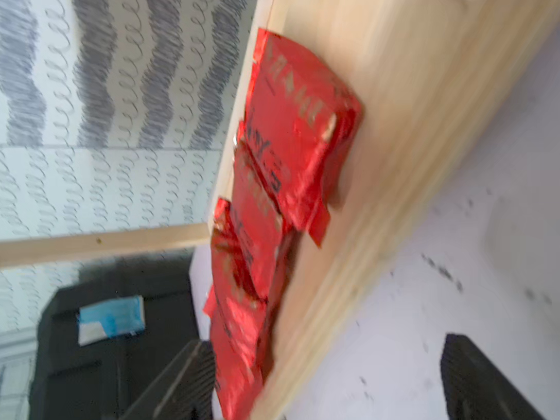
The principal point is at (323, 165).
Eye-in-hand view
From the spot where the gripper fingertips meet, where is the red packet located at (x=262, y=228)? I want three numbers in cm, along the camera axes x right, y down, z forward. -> (-3.1, -1.8, 7.7)
